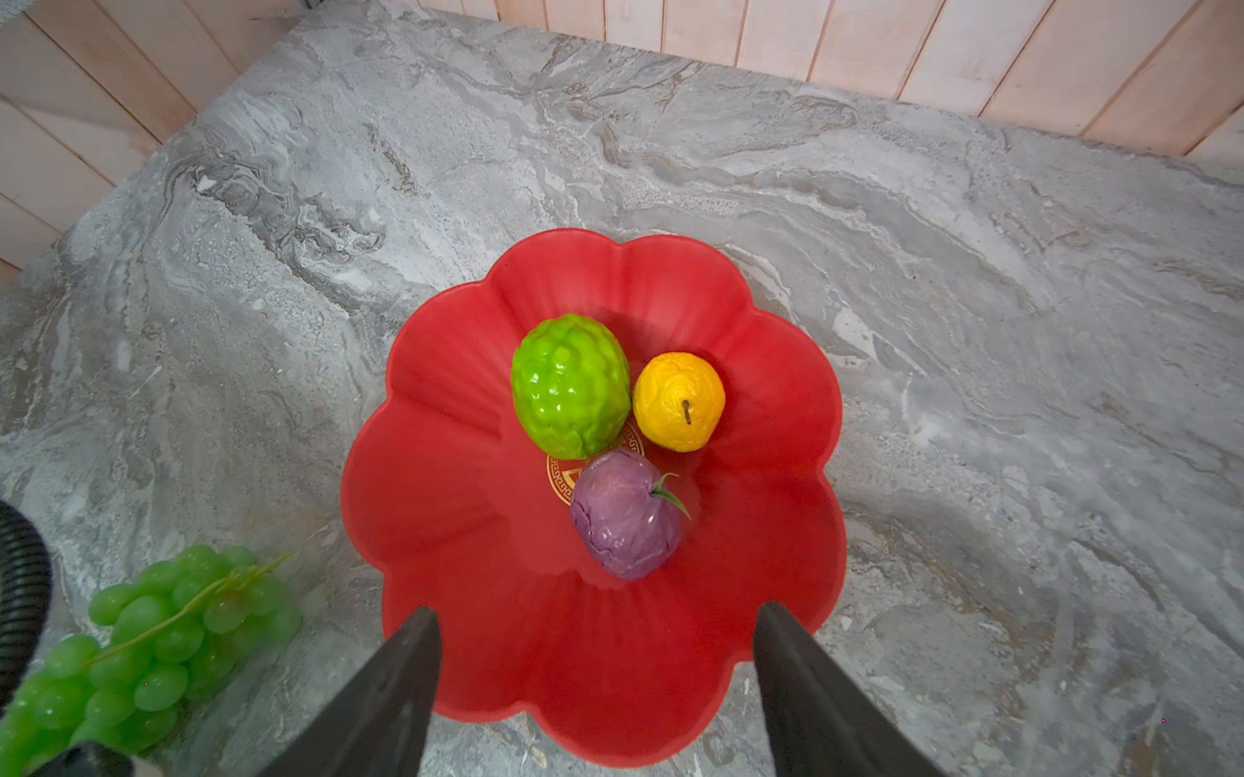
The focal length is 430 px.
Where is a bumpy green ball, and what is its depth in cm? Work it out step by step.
Location: (571, 386)
Opposite edges: (513, 395), (630, 379)
Apparent size = sqrt((630 - 513)^2 + (395 - 379)^2) = 118 px
Physical size: about 6.1 cm
Depth = focal length * physical size / apparent size = 430 * 6.1 / 118 = 22.2 cm
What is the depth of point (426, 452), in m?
0.254
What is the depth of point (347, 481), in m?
0.227
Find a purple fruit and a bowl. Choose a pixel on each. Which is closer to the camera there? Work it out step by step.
Purple fruit: pixel (626, 515), depth: about 19.9 cm
Bowl: pixel (430, 471), depth: about 25.2 cm
Depths: 19.9 < 25.2
Closer: purple fruit
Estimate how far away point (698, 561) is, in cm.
23.1
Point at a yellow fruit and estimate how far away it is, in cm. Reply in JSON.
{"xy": [679, 402], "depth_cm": 21.2}
